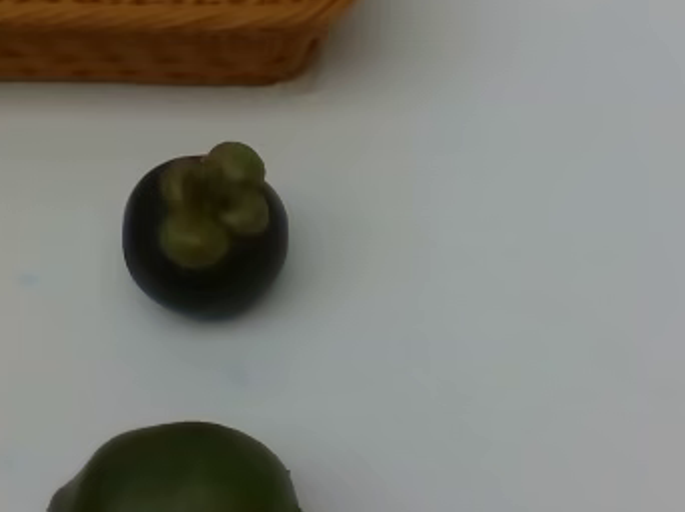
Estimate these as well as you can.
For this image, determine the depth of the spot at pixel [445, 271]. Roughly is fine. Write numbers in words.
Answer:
four hundred eighty-two millimetres
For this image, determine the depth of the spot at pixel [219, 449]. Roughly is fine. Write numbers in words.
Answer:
three hundred seventy-seven millimetres
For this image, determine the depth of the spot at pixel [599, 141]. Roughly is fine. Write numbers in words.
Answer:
five hundred twenty-six millimetres
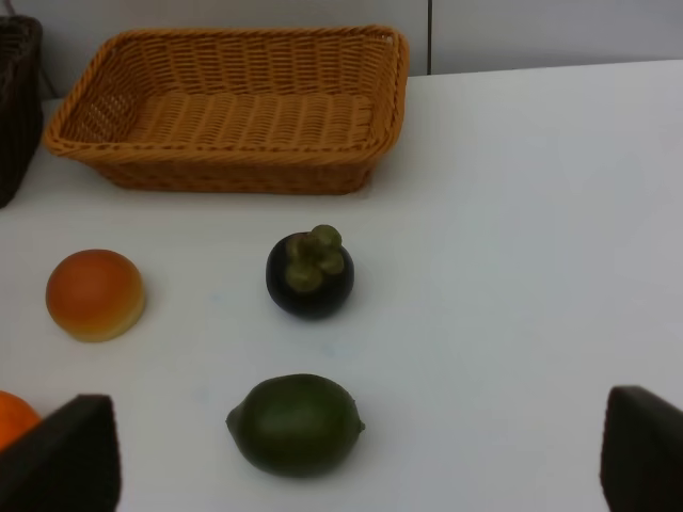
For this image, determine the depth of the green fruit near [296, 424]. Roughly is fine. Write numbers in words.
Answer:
three hundred sixty-one millimetres
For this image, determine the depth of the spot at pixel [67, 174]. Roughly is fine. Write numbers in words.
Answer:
six hundred seven millimetres
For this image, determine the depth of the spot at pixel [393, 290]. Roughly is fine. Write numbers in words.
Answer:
four hundred eighty-four millimetres
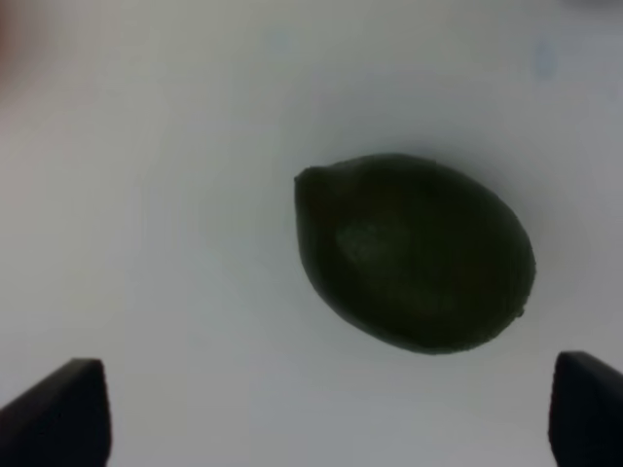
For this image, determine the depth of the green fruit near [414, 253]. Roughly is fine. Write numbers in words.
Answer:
one hundred seventy-six millimetres
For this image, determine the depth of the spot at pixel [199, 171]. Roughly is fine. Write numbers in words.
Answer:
two hundred twenty-one millimetres
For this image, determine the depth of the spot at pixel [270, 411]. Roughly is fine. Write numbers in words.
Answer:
two hundred forty-three millimetres
